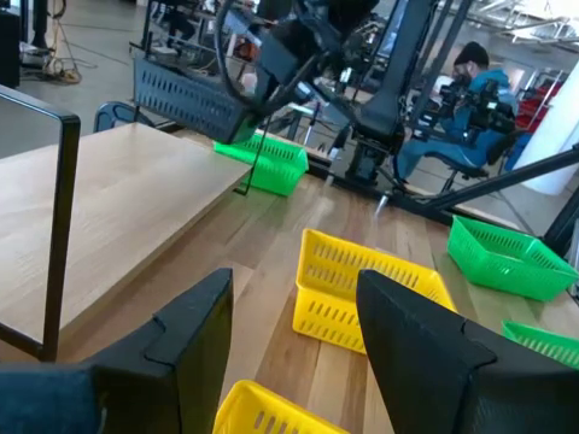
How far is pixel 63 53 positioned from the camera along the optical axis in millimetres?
3970

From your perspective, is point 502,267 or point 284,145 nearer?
point 502,267

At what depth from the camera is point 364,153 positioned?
75.1 centimetres

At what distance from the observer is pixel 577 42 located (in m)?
3.011

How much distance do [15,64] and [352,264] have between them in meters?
3.561

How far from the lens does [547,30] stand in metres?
3.001

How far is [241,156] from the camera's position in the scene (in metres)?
0.602

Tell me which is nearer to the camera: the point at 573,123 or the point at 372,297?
the point at 372,297

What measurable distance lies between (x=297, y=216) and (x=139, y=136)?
0.841 feet

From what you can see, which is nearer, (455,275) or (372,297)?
(372,297)

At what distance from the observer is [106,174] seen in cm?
42.1

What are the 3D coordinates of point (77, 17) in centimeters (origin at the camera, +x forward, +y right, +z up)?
(455.7, -255.7, 241.1)

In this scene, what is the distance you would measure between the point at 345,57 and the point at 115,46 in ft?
15.855

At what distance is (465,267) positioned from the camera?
58.4cm

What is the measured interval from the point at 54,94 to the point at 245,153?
3.155m

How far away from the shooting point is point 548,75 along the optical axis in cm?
313.8

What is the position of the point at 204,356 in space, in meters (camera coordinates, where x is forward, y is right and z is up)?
(0.072, -0.016, -0.026)

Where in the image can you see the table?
(313,259)
